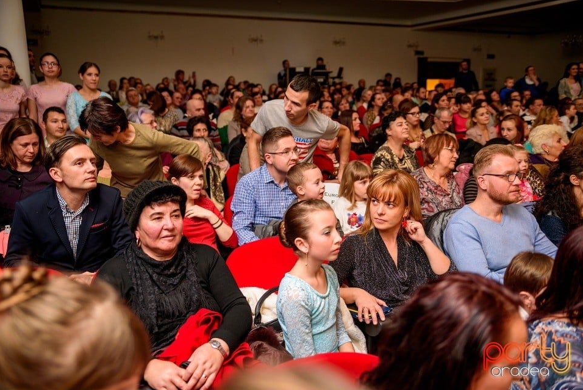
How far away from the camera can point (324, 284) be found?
204 centimetres

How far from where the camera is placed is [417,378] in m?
0.99

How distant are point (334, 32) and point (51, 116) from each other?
1127 cm

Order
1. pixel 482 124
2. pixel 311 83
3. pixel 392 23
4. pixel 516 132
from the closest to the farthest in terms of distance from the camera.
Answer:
1. pixel 311 83
2. pixel 516 132
3. pixel 482 124
4. pixel 392 23

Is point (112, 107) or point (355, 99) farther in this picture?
point (355, 99)

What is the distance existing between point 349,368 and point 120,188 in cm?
226

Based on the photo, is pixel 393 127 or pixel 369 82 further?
pixel 369 82

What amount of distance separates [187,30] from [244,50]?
1.61m

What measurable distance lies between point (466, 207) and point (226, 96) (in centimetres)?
832

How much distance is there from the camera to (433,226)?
267 centimetres

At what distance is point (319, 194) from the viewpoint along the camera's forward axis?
9.63ft

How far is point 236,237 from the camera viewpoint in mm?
3016

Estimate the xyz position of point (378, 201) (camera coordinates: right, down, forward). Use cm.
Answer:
(43, 3, 236)

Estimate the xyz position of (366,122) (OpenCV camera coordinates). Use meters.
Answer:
(1.26, -1.23, 8.13)

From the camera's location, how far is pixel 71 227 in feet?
7.87

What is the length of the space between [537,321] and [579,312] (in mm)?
112

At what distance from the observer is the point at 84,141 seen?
2.47 meters

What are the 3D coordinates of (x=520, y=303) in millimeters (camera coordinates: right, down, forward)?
(509, 240, 1069)

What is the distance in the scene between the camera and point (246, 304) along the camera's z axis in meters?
1.89

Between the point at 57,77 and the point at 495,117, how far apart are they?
6.13 m

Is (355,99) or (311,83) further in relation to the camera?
(355,99)

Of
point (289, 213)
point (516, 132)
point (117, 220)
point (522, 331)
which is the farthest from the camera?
point (516, 132)

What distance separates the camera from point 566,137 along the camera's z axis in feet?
15.8
